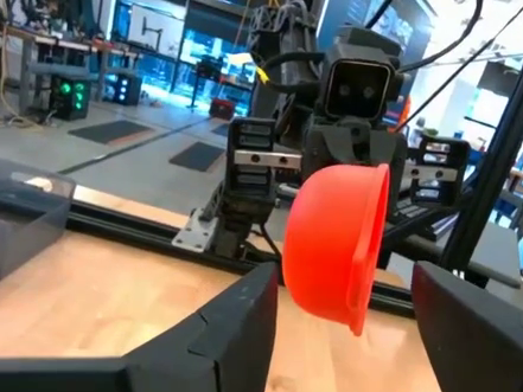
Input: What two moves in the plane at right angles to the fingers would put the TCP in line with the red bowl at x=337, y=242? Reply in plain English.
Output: The gripper is lined up with the red bowl at x=337, y=242 once it moves 0.001 meters to the left and 0.010 meters up.
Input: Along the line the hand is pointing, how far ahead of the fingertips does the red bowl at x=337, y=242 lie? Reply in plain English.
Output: Along the gripper's pointing direction, the red bowl at x=337, y=242 lies ahead of the fingertips by 0.007 meters.
